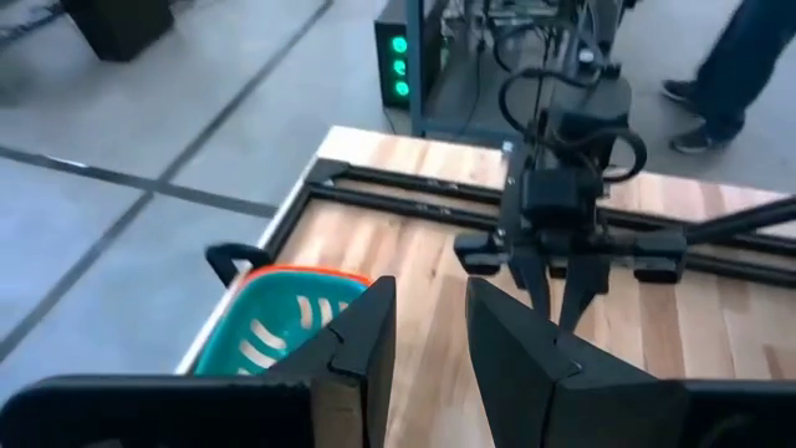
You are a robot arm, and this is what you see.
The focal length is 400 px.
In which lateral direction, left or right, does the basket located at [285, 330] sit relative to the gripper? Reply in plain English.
That's left.
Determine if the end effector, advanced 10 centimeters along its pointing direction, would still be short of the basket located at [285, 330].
Yes.
